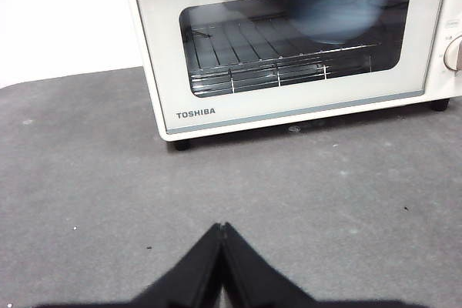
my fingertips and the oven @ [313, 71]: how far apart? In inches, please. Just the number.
11.4
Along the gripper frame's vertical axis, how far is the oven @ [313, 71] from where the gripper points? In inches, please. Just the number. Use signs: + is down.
-1.3
